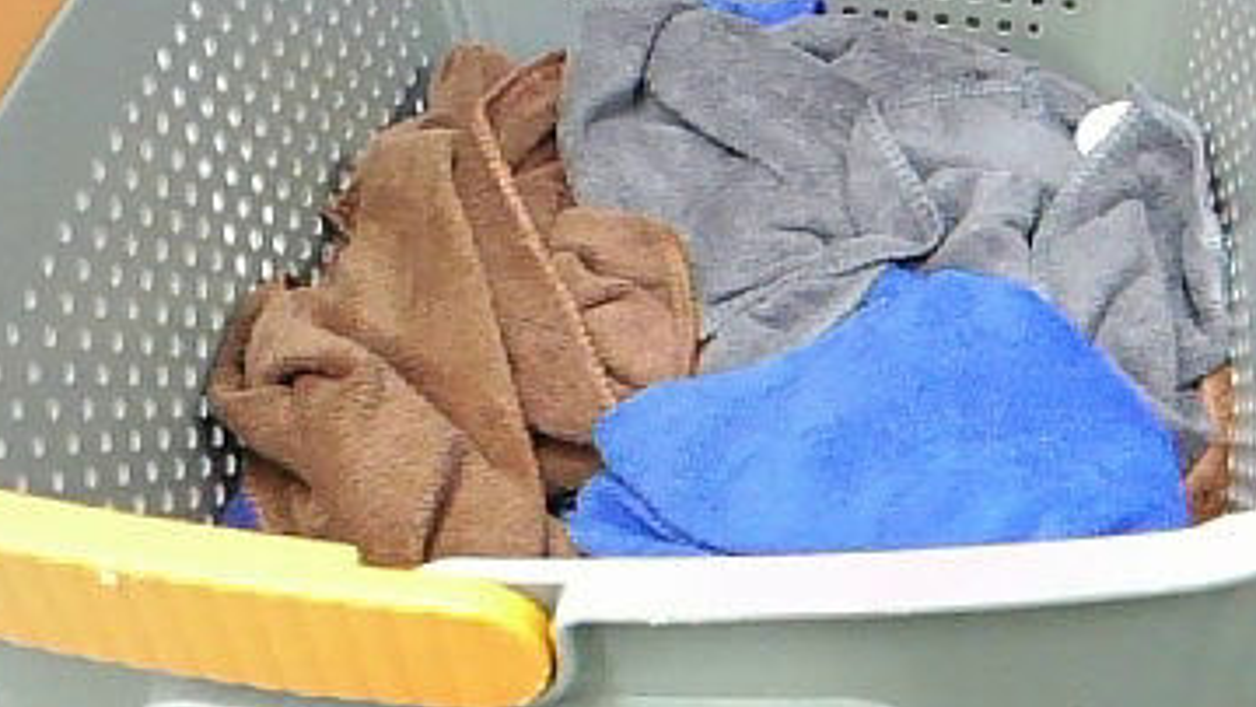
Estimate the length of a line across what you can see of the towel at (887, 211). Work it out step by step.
True size ≈ 18.5 cm
Endpoints: (563, 153), (1224, 272)
Apparent size = sqrt((1224 - 563)^2 + (272 - 153)^2) = 672 px
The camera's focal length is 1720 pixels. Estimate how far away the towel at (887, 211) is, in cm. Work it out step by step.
Depth = focal length * true size / apparent size = 1720 * 18.5 / 672 = 47.4 cm
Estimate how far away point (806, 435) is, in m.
0.424
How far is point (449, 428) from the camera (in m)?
0.414
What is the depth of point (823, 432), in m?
0.424
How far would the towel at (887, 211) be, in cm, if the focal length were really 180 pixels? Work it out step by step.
Depth = focal length * true size / apparent size = 180 * 18.5 / 672 = 5.0 cm
